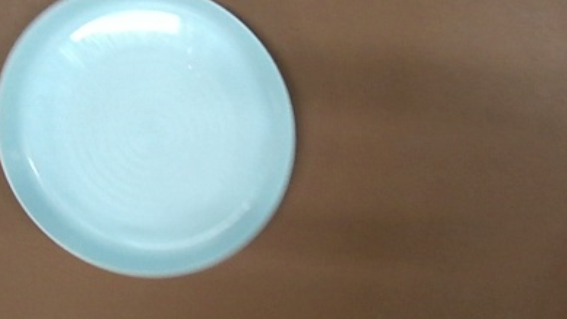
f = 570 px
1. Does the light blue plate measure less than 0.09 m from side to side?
no
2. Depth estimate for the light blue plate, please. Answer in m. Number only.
0.362
